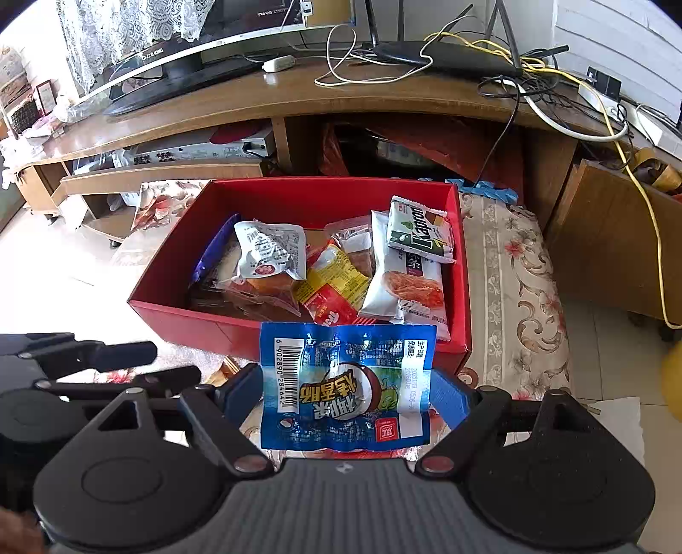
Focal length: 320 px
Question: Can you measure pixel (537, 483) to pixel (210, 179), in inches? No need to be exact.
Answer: The straight-line distance between pixel (537, 483) and pixel (210, 179) is 20 inches.

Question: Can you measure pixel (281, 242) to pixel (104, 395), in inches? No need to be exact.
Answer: The straight-line distance between pixel (281, 242) and pixel (104, 395) is 8 inches.

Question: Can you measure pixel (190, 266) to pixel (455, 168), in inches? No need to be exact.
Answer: The straight-line distance between pixel (190, 266) and pixel (455, 168) is 15 inches.

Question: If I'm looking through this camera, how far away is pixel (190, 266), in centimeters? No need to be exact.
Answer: Seen from the camera, pixel (190, 266) lies at a depth of 32 centimeters.

